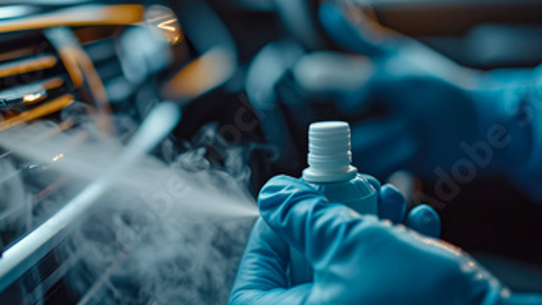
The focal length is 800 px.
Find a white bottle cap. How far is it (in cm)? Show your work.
Location: (329, 153)
Edge pixels: (327, 181), (332, 122)
Size in pixels = sqrt((332 - 327)^2 + (181 - 122)^2) = 59 px
Real size: about 2.6 cm
Distance from the camera = focal length * real size / size in pixels = 800 * 2.6 / 59 = 35.3 cm
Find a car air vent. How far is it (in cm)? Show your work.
Location: (8, 105)
Edge pixels: (5, 36), (21, 235)
Size in pixels = sqrt((21 - 5)^2 + (235 - 36)^2) = 200 px
Real size: about 9.8 cm
Distance from the camera = focal length * real size / size in pixels = 800 * 9.8 / 200 = 39.2 cm
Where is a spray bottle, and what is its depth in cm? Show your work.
Location: (332, 181)
Edge pixels: (310, 280), (343, 122)
Size in pixels = sqrt((343 - 310)^2 + (280 - 122)^2) = 161 px
Real size: about 7.1 cm
Distance from the camera = focal length * real size / size in pixels = 800 * 7.1 / 161 = 35.3 cm
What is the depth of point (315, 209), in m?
0.341
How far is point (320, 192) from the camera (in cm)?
35.8
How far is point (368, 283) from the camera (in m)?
0.323
